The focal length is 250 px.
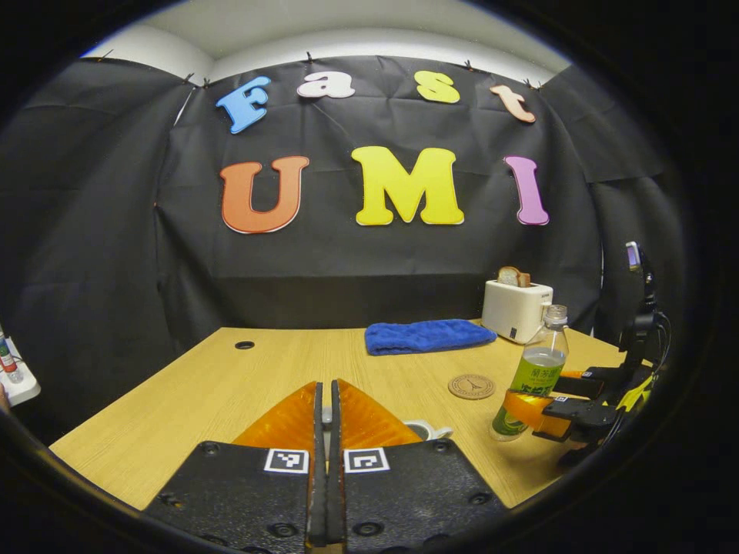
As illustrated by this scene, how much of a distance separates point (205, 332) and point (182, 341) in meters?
0.108

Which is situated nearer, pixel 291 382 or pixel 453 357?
pixel 291 382

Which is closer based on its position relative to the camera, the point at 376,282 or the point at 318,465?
the point at 318,465

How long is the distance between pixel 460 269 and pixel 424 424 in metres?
0.569

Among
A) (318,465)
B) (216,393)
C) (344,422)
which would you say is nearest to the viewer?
(318,465)

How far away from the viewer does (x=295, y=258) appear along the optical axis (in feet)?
2.201

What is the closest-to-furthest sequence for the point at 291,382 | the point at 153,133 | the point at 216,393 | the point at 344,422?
1. the point at 344,422
2. the point at 216,393
3. the point at 291,382
4. the point at 153,133

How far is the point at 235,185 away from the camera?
65.4 centimetres

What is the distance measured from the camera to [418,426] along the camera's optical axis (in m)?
0.219

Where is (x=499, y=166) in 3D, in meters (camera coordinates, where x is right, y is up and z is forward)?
(0.476, 0.430, 0.697)

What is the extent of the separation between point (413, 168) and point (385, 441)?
77.4 centimetres

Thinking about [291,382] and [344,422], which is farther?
[291,382]

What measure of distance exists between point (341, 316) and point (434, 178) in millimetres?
559

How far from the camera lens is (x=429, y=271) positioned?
2.303 ft

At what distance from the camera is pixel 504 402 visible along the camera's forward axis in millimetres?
224

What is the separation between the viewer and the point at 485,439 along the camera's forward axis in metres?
0.227

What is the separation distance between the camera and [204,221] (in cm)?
63.2

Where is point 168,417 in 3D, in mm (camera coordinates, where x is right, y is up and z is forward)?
(-274, -235, 207)

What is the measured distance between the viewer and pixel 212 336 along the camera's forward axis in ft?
1.861

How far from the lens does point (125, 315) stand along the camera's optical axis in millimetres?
446

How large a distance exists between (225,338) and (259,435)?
2.008 feet

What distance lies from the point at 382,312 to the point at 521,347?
0.412 metres

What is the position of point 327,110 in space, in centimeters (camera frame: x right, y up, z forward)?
(-11.1, 66.7, 67.0)
